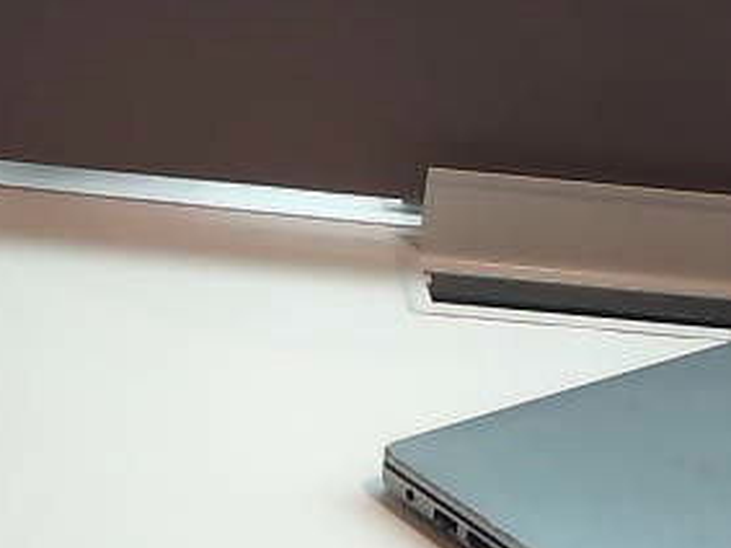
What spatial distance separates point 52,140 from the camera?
764 millimetres

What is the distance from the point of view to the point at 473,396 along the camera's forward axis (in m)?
0.571

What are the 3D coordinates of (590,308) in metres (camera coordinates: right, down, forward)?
(0.133, 0.021, 0.706)

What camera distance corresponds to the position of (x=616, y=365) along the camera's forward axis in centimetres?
62.8

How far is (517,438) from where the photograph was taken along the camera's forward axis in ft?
1.598

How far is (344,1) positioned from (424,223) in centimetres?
14.6

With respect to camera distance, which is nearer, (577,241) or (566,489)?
(566,489)

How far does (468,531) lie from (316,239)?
0.357m

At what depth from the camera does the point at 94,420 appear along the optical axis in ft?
1.640

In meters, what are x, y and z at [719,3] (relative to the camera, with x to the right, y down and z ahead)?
(0.211, -0.160, 0.737)

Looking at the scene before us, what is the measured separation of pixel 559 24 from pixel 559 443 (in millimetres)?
337

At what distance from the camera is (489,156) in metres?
0.775

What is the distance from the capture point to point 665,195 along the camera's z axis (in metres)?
0.763

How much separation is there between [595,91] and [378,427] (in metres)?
0.326

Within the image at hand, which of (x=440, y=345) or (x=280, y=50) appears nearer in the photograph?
(x=440, y=345)

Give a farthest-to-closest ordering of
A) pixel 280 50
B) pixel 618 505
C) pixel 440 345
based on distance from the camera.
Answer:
pixel 280 50 > pixel 440 345 > pixel 618 505

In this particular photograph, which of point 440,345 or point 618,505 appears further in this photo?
point 440,345

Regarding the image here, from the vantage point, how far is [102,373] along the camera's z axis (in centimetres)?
54.2

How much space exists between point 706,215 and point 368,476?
1.233ft

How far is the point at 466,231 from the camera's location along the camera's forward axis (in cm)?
76.4

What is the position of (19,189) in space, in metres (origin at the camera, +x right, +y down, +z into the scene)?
(-0.232, -0.056, 0.780)

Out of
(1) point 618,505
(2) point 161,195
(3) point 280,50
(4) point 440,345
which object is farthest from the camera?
(2) point 161,195

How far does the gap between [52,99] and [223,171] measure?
118 millimetres
